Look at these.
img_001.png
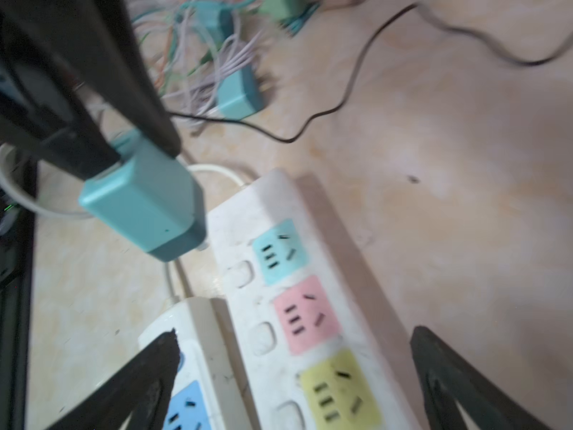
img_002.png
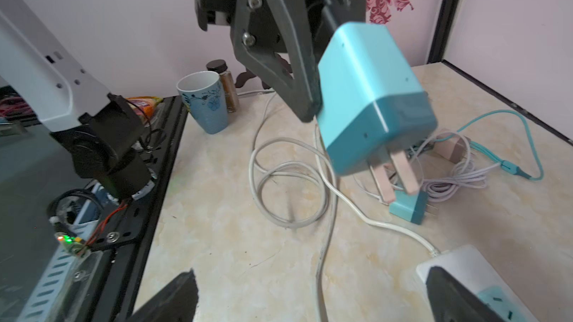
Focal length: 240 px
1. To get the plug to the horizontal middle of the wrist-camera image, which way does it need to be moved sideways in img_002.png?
Left
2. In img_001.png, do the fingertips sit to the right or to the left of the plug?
Right
